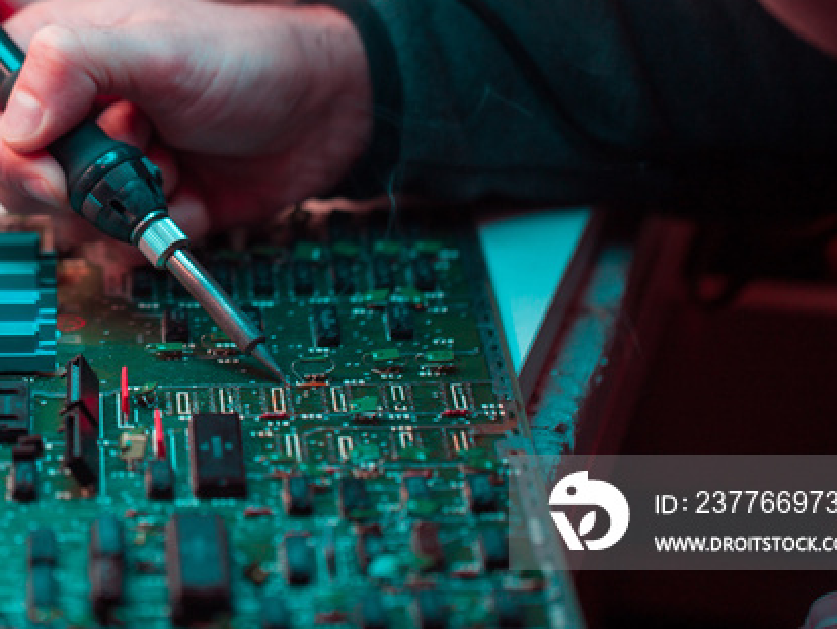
the soldering iron z distance from camera (m): 0.58
